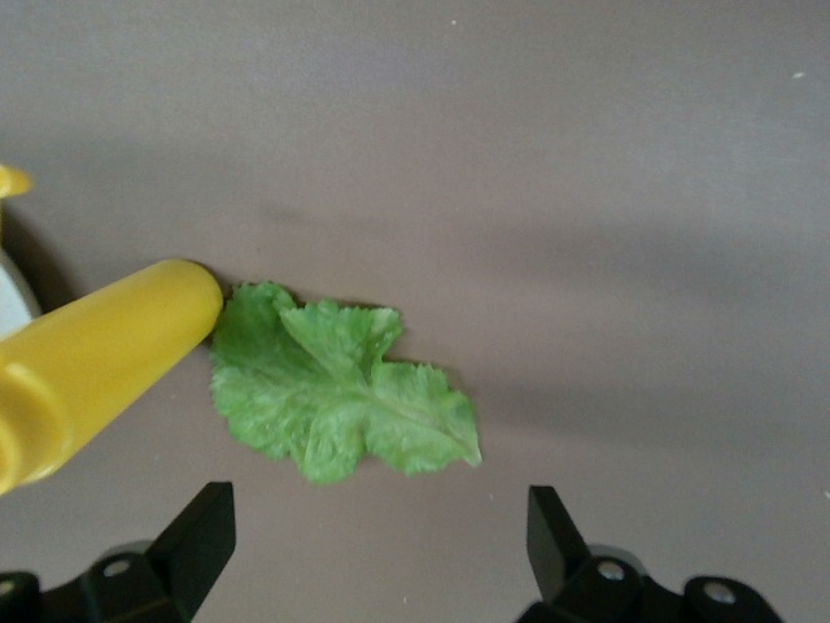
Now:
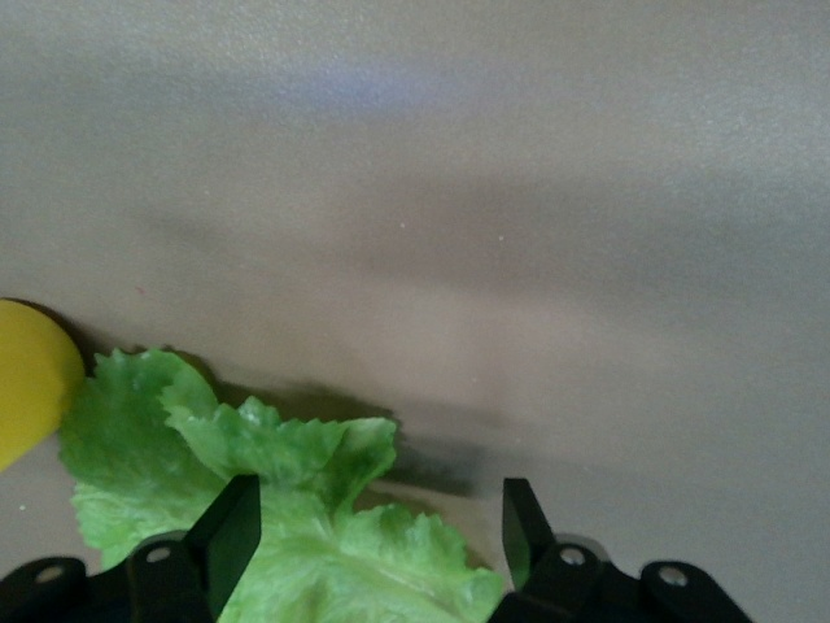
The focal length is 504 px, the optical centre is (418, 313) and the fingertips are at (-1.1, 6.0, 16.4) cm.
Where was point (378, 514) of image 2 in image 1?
[396, 367]
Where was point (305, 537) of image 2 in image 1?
[353, 393]
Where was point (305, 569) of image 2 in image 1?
[356, 407]
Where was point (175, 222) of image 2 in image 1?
[280, 210]
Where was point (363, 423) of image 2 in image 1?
[381, 312]
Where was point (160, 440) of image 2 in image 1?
[269, 334]
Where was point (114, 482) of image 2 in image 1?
[244, 360]
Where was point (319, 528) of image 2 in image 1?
[361, 388]
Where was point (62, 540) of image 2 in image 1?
[202, 414]
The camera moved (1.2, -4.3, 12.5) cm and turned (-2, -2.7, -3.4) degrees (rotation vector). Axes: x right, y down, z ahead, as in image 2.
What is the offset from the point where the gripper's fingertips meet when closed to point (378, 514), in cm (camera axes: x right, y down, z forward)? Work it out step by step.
In image 1: (396, 367)
Lens distortion: small
With the camera's turn undone = (396, 367) rotated by (2, 2.7, 3.4) degrees = (417, 349)
Shift in y = 349 - 514 = -165 px
Pixels from centre = 349 - 313 = 36 px
Depth = (focal length * move down - pixels from centre * move ahead) / shift = (504 * (-4.3) - 36 * 12.5) / (-165) = (-2167.2 - 450) / (-165) = -2617.2 / (-165) = 15.9 cm
Right of the camera = (x - centre x) * depth / focal length = (378 - 418) * 15.9 / 504 = -1.3 cm
Down from the camera = (y - centre y) * depth / focal length = (514 - 313) * 15.9 / 504 = 6.3 cm
Offset = (right, down, depth) - fingertips = (-1.3, 6.3, 15.9) - (-1.1, 6.0, 16.4) = (-0.2, 0.3, -0.5) cm
Would the fingertips close on that exact spot? yes
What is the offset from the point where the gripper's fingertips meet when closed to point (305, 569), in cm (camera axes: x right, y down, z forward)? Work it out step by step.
In image 1: (356, 407)
Lens distortion: small
With the camera's turn undone = (356, 407) rotated by (2, 2.7, 3.4) degrees = (375, 385)
Shift in y = 385 - 569 = -184 px
Pixels from centre = 385 - 313 = 72 px
Depth = (focal length * move down - pixels from centre * move ahead) / shift = (504 * (-4.3) - 72 * 12.5) / (-184) = (-2167.2 - 900) / (-184) = -3067.2 / (-184) = 16.7 cm
Right of the camera = (x - centre x) * depth / focal length = (305 - 418) * 16.7 / 504 = -3.7 cm
Down from the camera = (y - centre y) * depth / focal length = (569 - 313) * 16.7 / 504 = 8.5 cm
Offset = (right, down, depth) - fingertips = (-3.7, 8.5, 16.7) - (-1.1, 6.0, 16.4) = (-2.6, 2.5, 0.3) cm
Would the fingertips close on that exact spot? no
